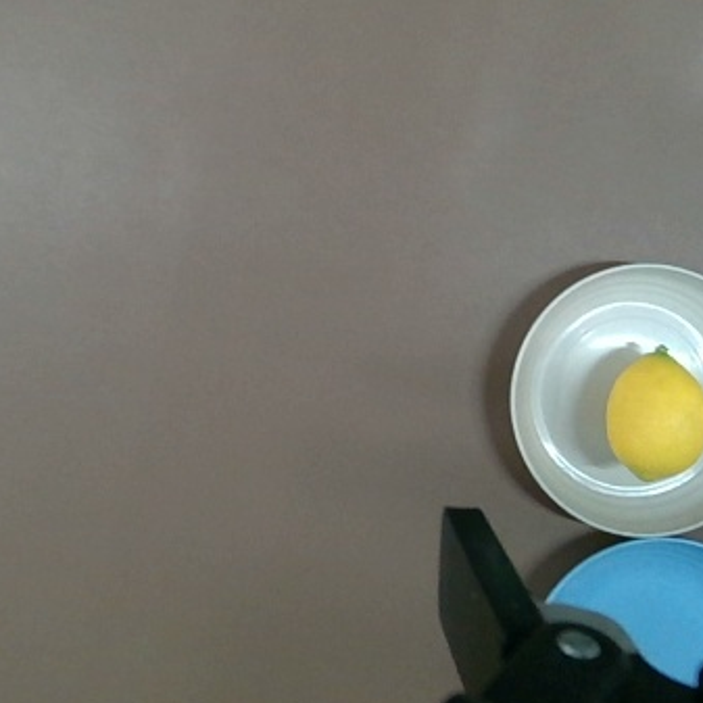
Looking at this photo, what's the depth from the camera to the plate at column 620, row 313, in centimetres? 60.0
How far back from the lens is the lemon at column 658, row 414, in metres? 0.547
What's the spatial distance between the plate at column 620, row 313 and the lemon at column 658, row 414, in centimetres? 8.3
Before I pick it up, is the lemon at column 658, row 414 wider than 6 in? No
